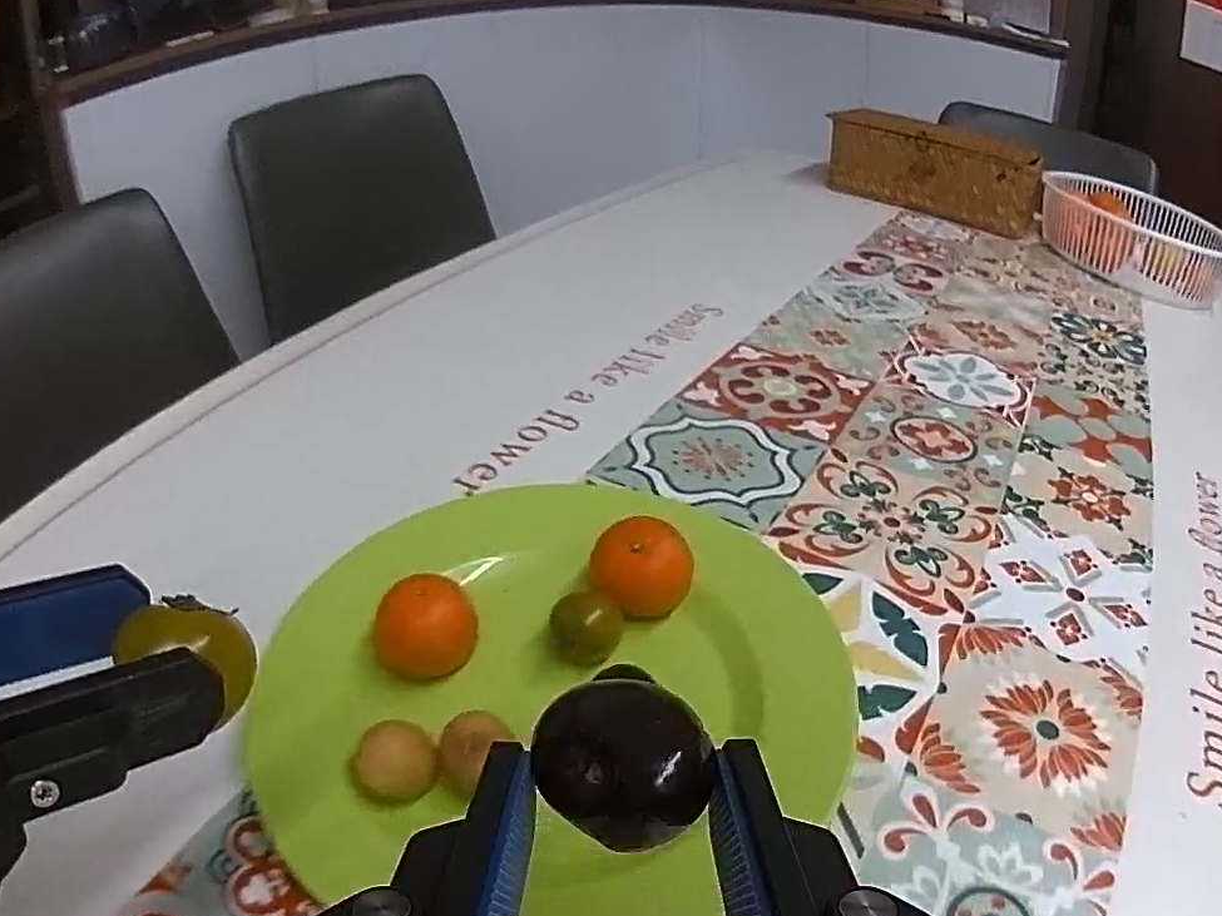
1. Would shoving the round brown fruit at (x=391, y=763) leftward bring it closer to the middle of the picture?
no
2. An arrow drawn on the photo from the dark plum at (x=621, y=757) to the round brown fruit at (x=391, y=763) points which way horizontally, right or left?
left
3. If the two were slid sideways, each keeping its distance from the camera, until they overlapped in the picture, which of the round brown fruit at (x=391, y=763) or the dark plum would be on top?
the dark plum
